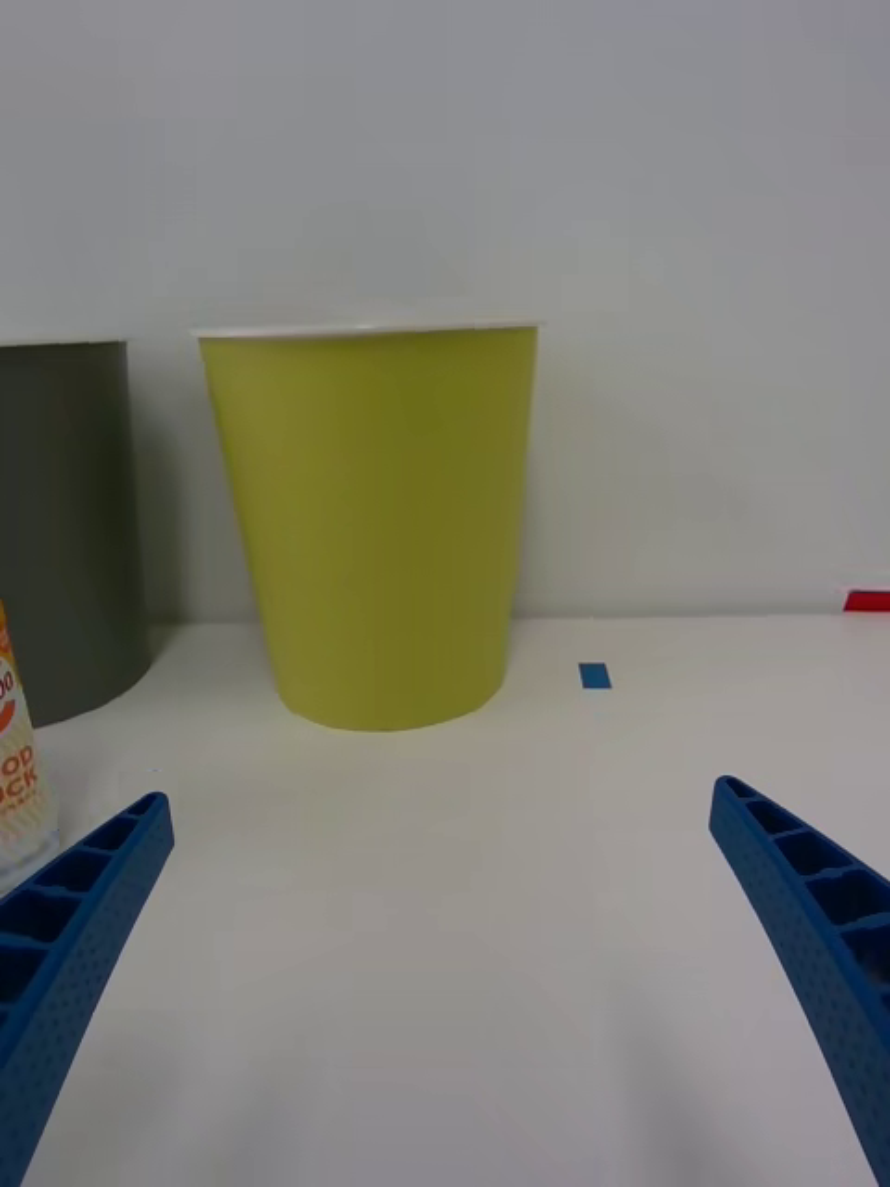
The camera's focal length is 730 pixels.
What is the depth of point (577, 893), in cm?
31.0
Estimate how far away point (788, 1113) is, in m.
0.221
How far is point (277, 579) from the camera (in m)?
0.422
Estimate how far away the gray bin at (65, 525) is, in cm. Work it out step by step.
Physical span ≈ 22.7 cm
Edge pixels: (53, 346), (83, 712)
Apparent span = √((83 - 53)² + (712 - 346)²) = 367 px
Distance = focal length · physical span / apparent span = 730 · 22.7 / 367 = 45.2 cm
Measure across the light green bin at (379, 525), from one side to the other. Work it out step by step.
Physical span ≈ 17.0 cm
Edge pixels: (240, 531), (522, 527)
Apparent span = √((522 - 240)² + (531 - 527)²) = 282 px
